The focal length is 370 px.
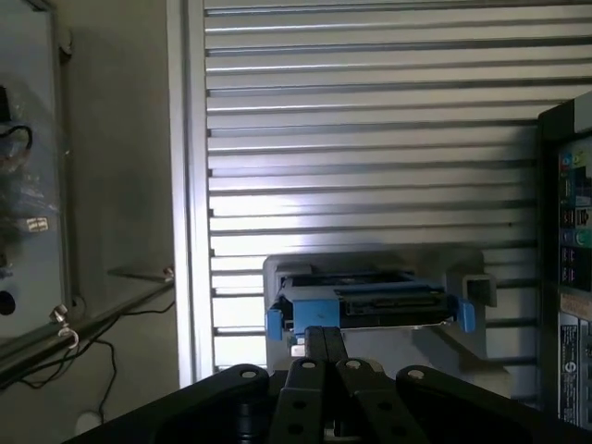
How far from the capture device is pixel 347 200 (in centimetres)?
36.1

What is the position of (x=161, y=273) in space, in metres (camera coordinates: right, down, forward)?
(-0.442, 0.156, 1.198)

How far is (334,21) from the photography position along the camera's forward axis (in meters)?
0.36

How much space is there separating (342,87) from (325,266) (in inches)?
7.04

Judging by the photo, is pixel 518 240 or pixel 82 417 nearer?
pixel 518 240

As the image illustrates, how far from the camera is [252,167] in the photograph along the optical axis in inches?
14.36

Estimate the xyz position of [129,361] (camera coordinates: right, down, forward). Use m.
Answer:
(-0.562, 0.456, 1.219)

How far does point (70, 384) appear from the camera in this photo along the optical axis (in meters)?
1.23

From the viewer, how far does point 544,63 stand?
35.3cm

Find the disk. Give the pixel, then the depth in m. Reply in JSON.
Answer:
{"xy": [370, 303], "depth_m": 0.209}

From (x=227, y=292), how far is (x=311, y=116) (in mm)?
196

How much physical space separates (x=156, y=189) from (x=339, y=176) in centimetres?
97.3

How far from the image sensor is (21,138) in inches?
41.81

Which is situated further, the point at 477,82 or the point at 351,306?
the point at 477,82

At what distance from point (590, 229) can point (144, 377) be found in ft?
4.24

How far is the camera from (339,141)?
0.36m

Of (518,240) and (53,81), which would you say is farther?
(53,81)

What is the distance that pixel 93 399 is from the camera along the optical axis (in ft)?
4.02
